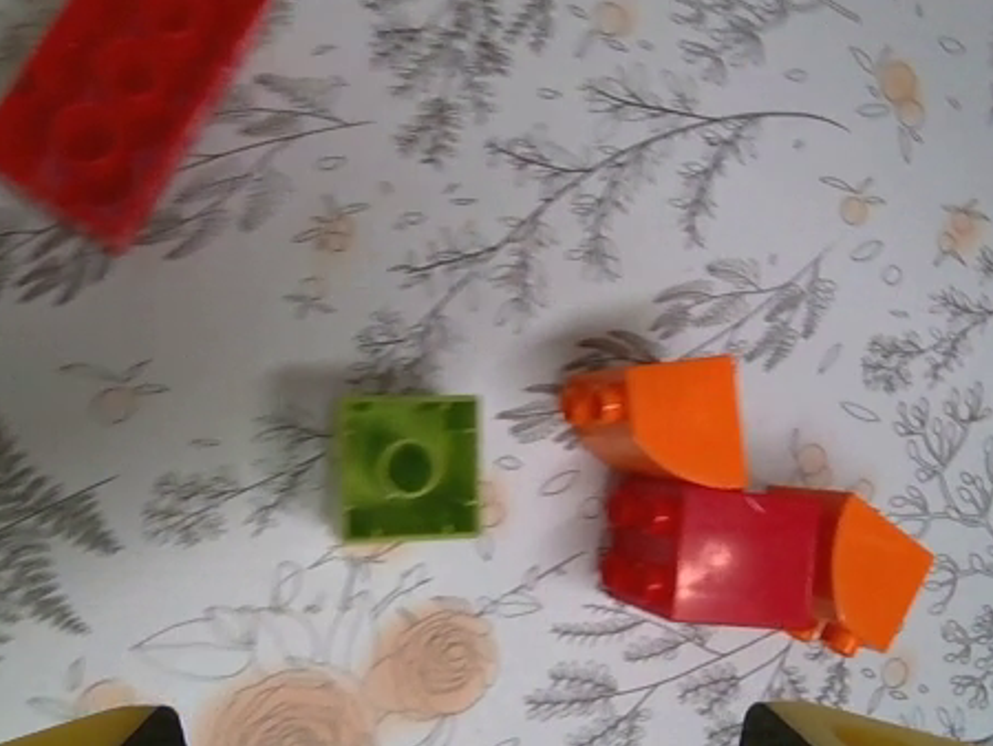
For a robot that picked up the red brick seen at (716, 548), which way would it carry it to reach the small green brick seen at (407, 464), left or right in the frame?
left
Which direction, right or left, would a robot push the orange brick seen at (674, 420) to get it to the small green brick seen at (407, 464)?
left
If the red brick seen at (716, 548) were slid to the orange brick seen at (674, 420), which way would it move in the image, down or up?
up
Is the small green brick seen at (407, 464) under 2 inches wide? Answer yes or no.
yes
